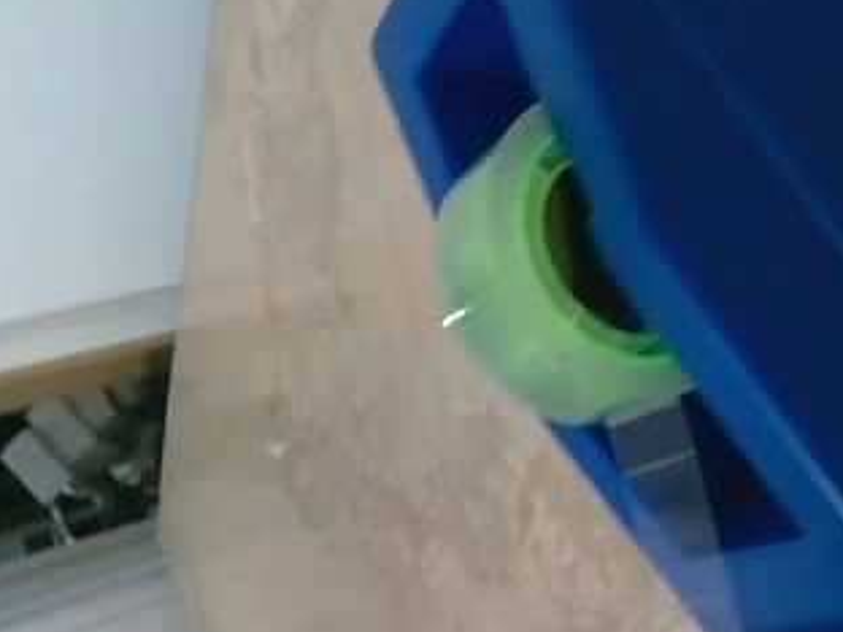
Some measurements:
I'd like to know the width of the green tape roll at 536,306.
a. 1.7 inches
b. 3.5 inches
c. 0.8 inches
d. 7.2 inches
c.
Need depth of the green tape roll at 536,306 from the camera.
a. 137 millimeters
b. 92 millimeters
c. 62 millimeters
a.
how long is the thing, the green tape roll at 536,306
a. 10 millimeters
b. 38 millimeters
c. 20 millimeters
b.
